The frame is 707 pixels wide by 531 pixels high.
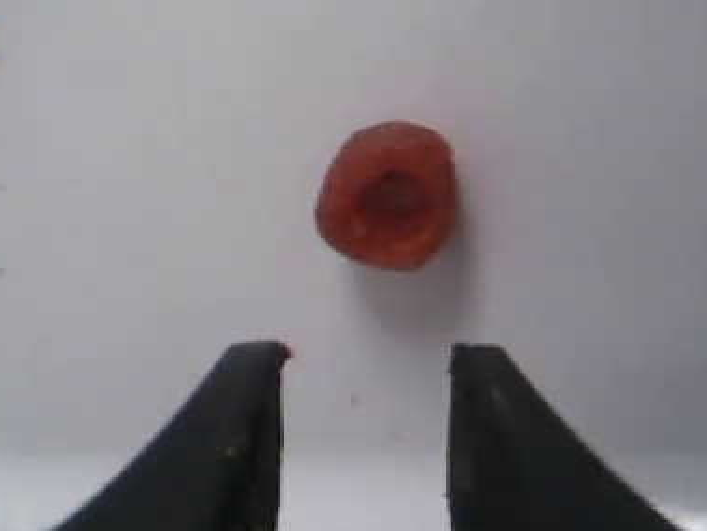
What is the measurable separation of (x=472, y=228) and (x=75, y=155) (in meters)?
0.079

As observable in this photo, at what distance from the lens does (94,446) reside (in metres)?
0.200

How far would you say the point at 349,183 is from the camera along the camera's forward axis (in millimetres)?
149

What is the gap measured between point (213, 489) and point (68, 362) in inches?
4.76

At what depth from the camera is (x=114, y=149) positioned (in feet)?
0.582

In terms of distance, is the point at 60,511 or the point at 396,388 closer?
the point at 396,388

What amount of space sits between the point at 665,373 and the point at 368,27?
7.8cm

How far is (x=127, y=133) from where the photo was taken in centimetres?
17.5

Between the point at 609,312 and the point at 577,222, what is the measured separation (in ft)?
0.054

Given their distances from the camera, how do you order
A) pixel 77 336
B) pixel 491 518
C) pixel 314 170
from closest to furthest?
pixel 491 518, pixel 314 170, pixel 77 336

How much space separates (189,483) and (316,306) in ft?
0.301

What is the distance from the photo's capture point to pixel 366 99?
0.160 m

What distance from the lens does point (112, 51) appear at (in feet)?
0.561

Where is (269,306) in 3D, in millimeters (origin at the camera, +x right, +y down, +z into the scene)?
(-16, 8, 178)

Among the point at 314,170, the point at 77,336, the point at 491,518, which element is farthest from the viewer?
the point at 77,336

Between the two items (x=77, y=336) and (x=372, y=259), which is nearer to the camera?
(x=372, y=259)

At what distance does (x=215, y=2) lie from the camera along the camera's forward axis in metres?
0.162

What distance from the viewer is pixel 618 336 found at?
0.160 meters

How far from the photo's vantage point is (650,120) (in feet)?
0.485

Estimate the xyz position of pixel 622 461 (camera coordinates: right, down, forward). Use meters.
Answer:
(0.047, 0.034, 0.167)

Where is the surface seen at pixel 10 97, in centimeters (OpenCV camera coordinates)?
(-6.8, -3.3, 18.0)

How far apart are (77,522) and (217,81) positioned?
0.342ft

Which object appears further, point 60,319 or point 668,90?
point 60,319
